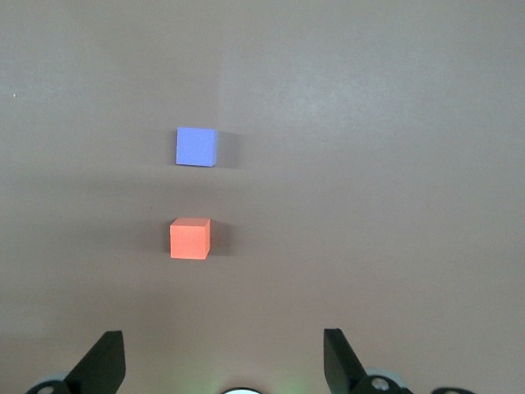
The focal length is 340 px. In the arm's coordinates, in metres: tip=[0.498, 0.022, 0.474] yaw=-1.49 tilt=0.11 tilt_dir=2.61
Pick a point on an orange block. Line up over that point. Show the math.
Orange block: at (188, 232)
Spot straight below the gripper: (255, 190)
Error right in the picture ≈ -0.113 m
Error up in the picture ≈ -0.063 m
Picture right, in the arm's axes = (cos(yaw), sin(yaw)) = (cos(-1.49), sin(-1.49)) = (0.081, -0.997)
Picture up, in the arm's axes = (-sin(yaw), cos(yaw)) = (0.997, 0.081)
Move = error right × picture right + error up × picture up = -0.113 × (0.081, -0.997) + (-0.063) × (0.997, 0.081) = (-0.072, 0.108) m
Goal = tip + move = (0.498, 0.022) + (-0.072, 0.108) = (0.426, 0.130) m
Distance to move = √((-0.072)² + 0.108²) = 0.130 m
Lined up already (within 0.02 m)? 0.130 ≥ 0.02, so no
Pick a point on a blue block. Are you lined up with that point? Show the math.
Blue block: at (196, 144)
Spot straight below the gripper: (255, 190)
Error right in the picture ≈ -0.092 m
Error up in the picture ≈ 0.087 m
Picture right, in the arm's axes = (cos(yaw), sin(yaw)) = (cos(-1.49), sin(-1.49)) = (0.081, -0.997)
Picture up, in the arm's axes = (-sin(yaw), cos(yaw)) = (0.997, 0.081)
Move = error right × picture right + error up × picture up = -0.092 × (0.081, -0.997) + 0.087 × (0.997, 0.081) = (0.079, 0.099) m
Goal = tip + move = (0.498, 0.022) + (0.079, 0.099) = (0.577, 0.121) m
Distance to move = √(0.079² + 0.099²) = 0.127 m
Lined up (within 0.02 m)? 0.127 ≥ 0.02, so no
